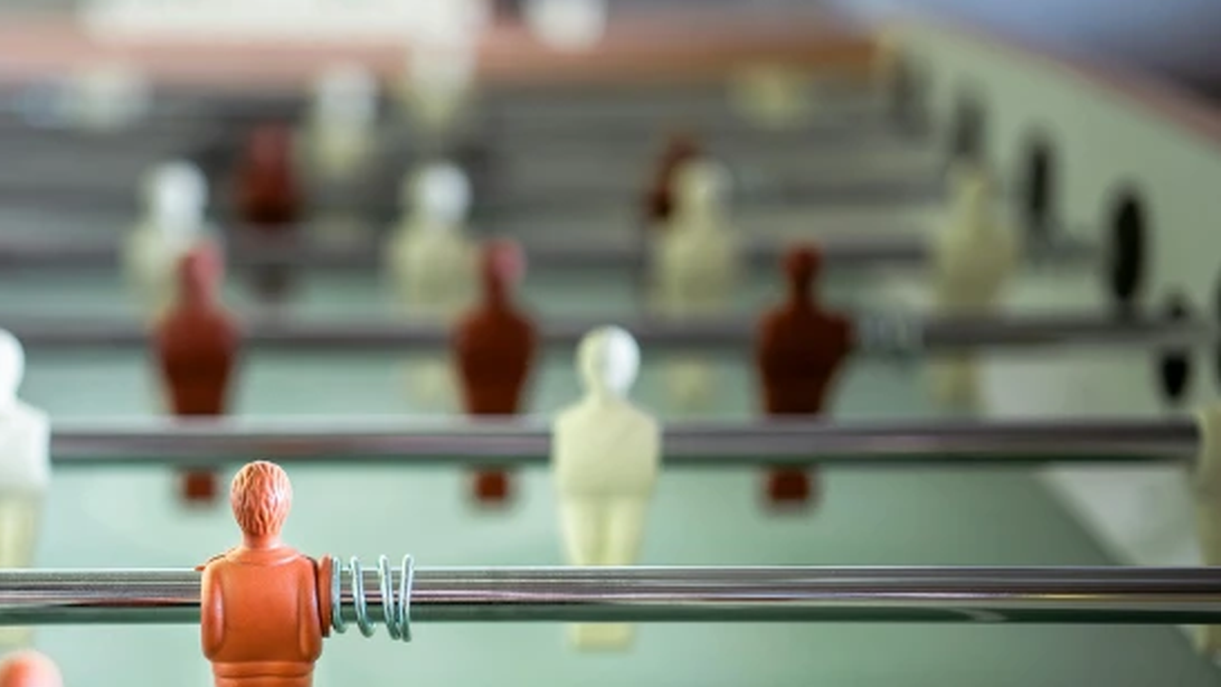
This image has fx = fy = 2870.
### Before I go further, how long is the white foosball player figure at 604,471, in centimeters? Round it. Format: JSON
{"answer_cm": 11}

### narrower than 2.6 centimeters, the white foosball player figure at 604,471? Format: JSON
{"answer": false}

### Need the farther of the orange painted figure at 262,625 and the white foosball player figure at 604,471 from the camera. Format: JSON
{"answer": "white foosball player figure"}

